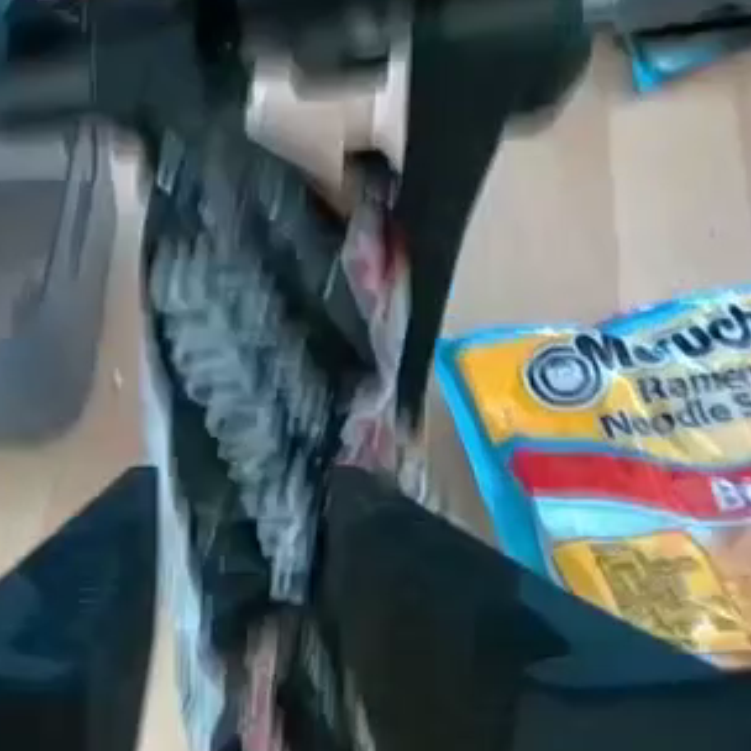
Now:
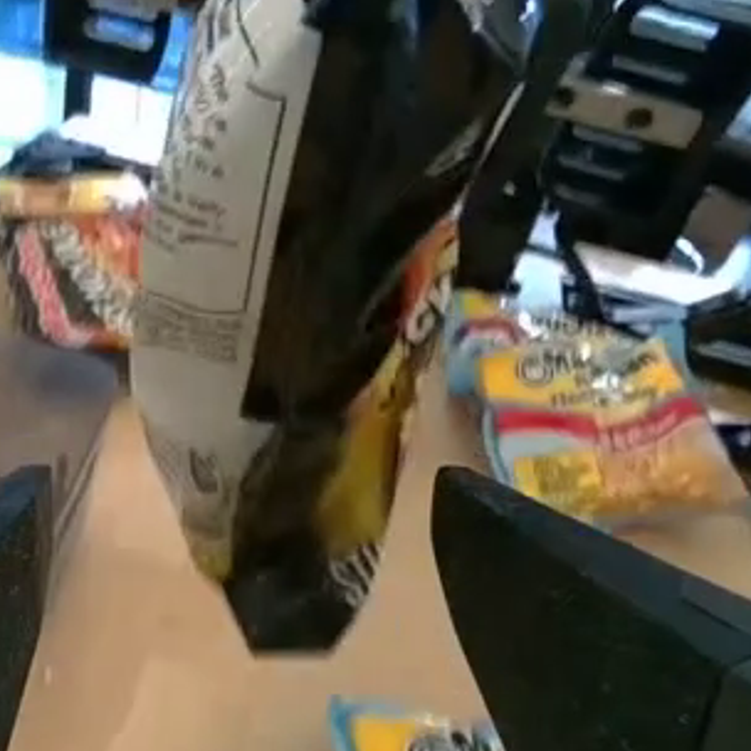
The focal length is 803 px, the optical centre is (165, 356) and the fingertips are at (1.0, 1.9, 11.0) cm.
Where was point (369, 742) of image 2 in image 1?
[481, 371]
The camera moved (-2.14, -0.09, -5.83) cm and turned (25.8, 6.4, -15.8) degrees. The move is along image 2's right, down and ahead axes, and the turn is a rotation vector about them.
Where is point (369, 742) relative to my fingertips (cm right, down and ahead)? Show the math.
Match in image 1: (481, 371)
Lens distortion: small
With the camera's turn undone = (481, 371) rotated by (-25.8, -6.4, 15.8) degrees = (347, 838)
Shift in y = 838 - 742 = 96 px
Pixels from centre = 838 - 356 = 482 px
Depth = (focal length * move down - pixels from centre * move ahead) / shift = (803 * (-0.09) - 482 * (-5.83)) / 96 = (-72.27 - (-2810.06)) / 96 = 2737.79 / 96 = 28.5 cm
Right of the camera = (x - centre x) * depth / focal length = (369 - 165) * 28.5 / 803 = 7.2 cm
Down from the camera = (y - centre y) * depth / focal length = (742 - 356) * 28.5 / 803 = 13.7 cm
Offset = (right, down, depth) - fingertips = (7.2, 13.7, 28.5) - (1.0, 1.9, 11.0) = (6.2, 11.8, 17.5) cm
Between the fingers? no
